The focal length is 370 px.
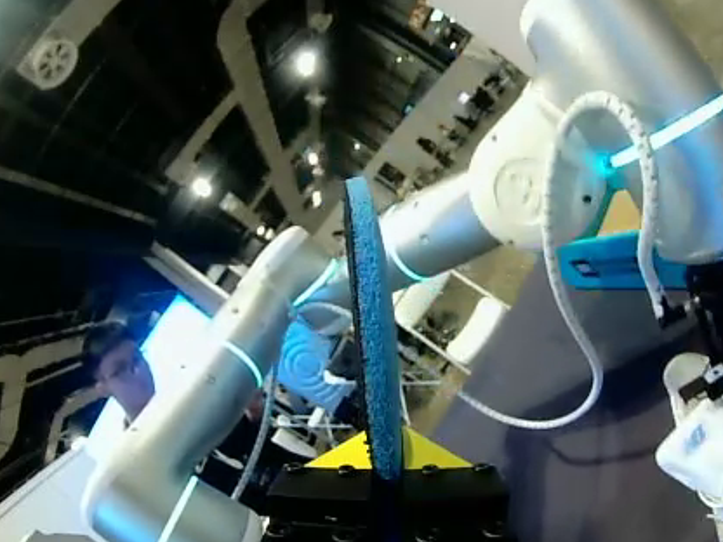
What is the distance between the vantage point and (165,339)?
165.2 centimetres

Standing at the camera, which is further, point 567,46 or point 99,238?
point 99,238

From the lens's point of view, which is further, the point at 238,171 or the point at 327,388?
the point at 238,171

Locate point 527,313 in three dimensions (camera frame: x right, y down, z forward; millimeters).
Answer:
(414, 103, 845)

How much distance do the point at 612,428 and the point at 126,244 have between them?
7.13 m

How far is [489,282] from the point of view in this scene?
3300 millimetres

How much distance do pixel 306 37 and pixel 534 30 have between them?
7.37 meters

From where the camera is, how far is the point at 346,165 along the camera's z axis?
7.67 meters

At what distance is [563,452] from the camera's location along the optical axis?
1.542ft

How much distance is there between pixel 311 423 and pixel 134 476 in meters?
3.98

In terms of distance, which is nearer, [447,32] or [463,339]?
[463,339]

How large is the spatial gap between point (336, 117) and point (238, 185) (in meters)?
2.55

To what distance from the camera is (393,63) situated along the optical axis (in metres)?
6.79

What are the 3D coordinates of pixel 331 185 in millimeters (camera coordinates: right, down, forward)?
(-652, -1813, 7569)

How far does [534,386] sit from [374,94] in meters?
7.83

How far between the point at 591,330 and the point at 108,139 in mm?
5920

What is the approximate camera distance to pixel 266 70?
5.96 m

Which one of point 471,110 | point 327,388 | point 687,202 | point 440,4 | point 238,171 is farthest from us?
point 238,171

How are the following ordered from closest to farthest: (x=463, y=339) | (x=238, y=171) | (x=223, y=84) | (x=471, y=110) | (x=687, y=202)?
1. (x=687, y=202)
2. (x=463, y=339)
3. (x=223, y=84)
4. (x=471, y=110)
5. (x=238, y=171)

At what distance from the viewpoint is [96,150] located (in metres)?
4.11

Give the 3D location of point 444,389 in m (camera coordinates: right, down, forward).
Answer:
(0.682, 0.992, 2.887)

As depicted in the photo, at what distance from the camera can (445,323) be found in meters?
3.49

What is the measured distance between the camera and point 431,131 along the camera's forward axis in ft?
22.47
